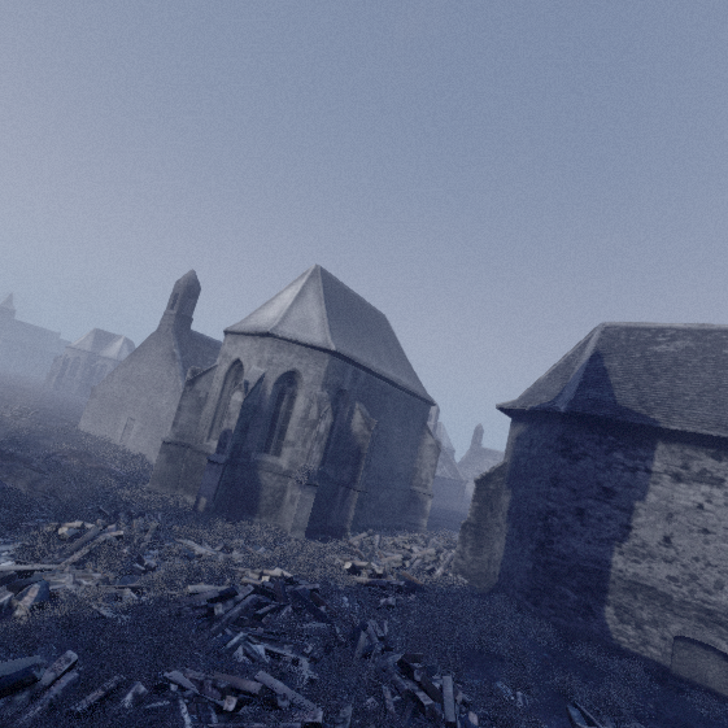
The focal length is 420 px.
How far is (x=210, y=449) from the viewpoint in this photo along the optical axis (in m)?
16.9

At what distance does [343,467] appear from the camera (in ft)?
61.2

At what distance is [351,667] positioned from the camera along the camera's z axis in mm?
7378

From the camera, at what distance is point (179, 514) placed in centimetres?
1399

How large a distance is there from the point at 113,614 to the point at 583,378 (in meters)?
15.5

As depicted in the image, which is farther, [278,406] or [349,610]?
[278,406]

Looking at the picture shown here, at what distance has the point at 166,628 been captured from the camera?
701cm

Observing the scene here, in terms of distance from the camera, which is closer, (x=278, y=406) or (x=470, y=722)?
(x=470, y=722)

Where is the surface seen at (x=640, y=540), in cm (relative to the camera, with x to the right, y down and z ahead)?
(823, 530, 1257)

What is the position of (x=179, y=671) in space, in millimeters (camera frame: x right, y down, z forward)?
(-2849, 4751, 6275)

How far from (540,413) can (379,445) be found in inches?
324

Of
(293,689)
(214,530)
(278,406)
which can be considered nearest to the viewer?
(293,689)

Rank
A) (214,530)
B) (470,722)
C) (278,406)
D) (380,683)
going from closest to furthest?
1. (470,722)
2. (380,683)
3. (214,530)
4. (278,406)

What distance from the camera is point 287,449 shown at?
16734mm

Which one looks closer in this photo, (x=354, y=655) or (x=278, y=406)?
(x=354, y=655)

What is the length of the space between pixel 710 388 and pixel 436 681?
12230mm

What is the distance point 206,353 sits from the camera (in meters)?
29.8

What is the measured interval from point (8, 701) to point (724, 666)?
621 inches

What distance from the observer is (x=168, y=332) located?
2814 centimetres

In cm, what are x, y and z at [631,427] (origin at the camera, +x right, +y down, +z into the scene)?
(857, 208, 1355)

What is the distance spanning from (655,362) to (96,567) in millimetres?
17975

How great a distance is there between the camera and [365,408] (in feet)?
64.3

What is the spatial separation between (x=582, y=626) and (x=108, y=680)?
12931mm
